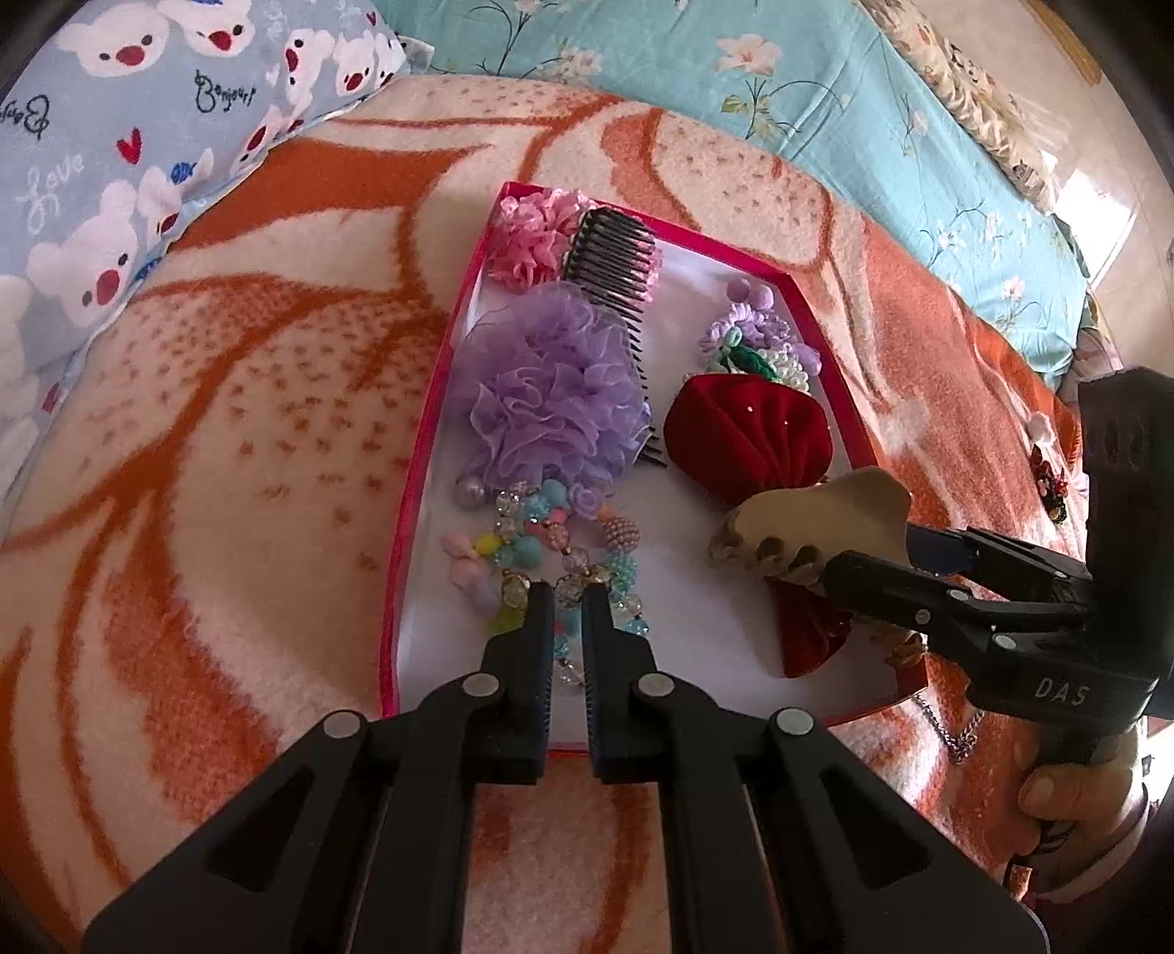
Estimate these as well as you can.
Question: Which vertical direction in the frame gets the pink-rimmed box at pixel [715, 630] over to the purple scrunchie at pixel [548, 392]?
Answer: up

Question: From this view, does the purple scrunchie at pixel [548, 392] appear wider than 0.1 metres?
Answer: no

